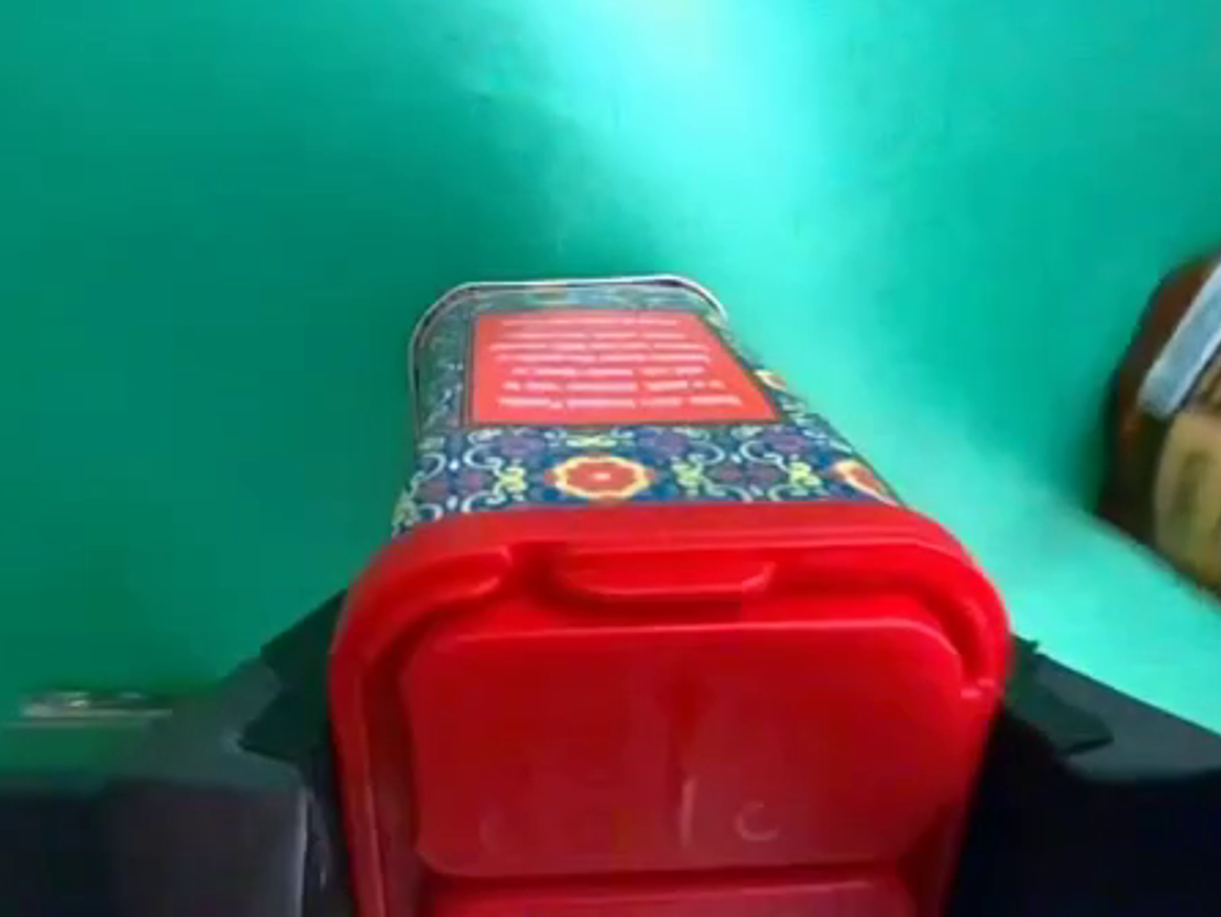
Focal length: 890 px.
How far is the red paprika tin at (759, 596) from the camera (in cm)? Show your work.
True span ≈ 4.7 cm
Endpoints: (349, 596), (995, 596)
Apparent span = 995 - 349 = 646 px
Distance = focal length × true span / apparent span = 890 × 4.7 / 646 = 6.5 cm
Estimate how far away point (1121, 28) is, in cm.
13.8
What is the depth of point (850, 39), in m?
0.14
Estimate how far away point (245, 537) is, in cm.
15.8
